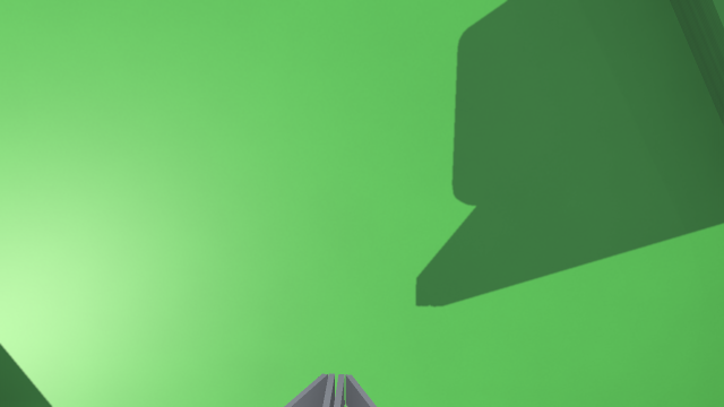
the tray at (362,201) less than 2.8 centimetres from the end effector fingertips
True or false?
false

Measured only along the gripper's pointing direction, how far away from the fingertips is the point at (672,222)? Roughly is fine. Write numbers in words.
three centimetres

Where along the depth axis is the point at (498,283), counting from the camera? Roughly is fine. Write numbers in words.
sixteen centimetres

